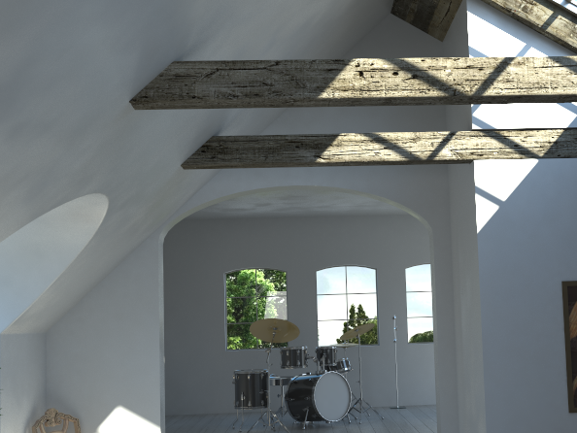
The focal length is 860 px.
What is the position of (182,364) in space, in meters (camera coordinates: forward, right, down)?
(13.11, -1.59, 2.23)

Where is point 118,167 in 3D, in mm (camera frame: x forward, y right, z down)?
(5796, -1112, -320)

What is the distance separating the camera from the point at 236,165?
7.00m

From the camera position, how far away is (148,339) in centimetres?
804

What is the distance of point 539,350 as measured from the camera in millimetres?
6686

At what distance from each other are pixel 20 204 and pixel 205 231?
329 inches

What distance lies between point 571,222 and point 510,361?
1.23 m

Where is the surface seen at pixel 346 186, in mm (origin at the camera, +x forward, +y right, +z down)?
(8172, 550, -281)

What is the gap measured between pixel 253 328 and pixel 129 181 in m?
4.79

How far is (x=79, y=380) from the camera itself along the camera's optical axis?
801 centimetres

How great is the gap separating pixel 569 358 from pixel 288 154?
2.77 m

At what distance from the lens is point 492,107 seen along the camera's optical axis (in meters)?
6.94

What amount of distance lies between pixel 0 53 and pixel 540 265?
464cm

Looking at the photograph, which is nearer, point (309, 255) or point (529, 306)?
point (529, 306)

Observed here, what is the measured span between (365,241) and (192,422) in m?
3.76

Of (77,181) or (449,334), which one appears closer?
(77,181)

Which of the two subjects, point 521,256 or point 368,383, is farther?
point 368,383

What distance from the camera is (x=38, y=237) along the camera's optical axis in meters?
6.68

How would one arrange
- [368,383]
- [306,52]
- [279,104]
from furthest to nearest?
[368,383], [306,52], [279,104]

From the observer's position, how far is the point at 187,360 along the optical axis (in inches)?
516

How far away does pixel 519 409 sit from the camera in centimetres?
664

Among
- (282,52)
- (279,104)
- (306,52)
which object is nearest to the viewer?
(279,104)

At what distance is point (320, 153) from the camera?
6.94m
